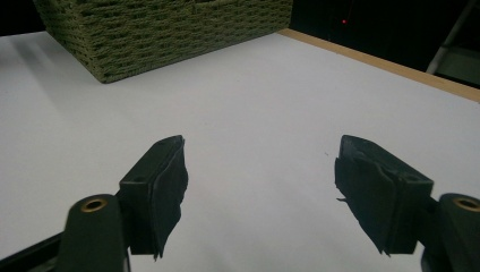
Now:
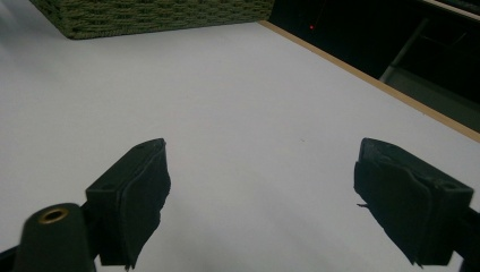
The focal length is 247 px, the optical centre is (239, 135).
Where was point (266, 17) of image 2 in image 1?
[286, 25]
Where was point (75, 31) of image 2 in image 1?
[106, 76]
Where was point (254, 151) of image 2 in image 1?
[273, 171]
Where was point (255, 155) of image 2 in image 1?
[274, 176]
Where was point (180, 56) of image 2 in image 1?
[200, 82]
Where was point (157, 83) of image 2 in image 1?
[178, 113]
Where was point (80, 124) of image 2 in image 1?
[110, 162]
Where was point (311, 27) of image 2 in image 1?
[344, 22]
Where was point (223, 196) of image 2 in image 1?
[241, 223]
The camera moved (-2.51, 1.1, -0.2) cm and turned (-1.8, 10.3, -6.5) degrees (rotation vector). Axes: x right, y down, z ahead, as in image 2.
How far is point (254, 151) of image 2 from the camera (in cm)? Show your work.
Same point in image 1: (273, 171)
Lens distortion: small
Corrected for the turn = (273, 171) rotated by (1.8, -10.3, 6.5) degrees = (225, 164)
Disparity in x = 225 - 254 = -29 px
Pixels from centre = 225 - 239 = -14 px
Depth = (focal length * move right - pixels from centre * move ahead) / disparity = (247 * (-2.51) - (-14) * (-0.2)) / (-29) = (-619.97 - 2.8) / (-29) = -622.77 / (-29) = 21.5 cm
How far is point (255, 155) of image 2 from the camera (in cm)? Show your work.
Same point in image 1: (274, 176)
Lens distortion: small
Corrected for the turn = (274, 176) rotated by (1.8, -10.3, 6.5) degrees = (225, 169)
Disparity in x = 225 - 255 = -30 px
Pixels from centre = 225 - 239 = -14 px
Depth = (focal length * move right - pixels from centre * move ahead) / disparity = (247 * (-2.51) - (-14) * (-0.2)) / (-30) = (-619.97 - 2.8) / (-30) = -622.77 / (-30) = 20.8 cm
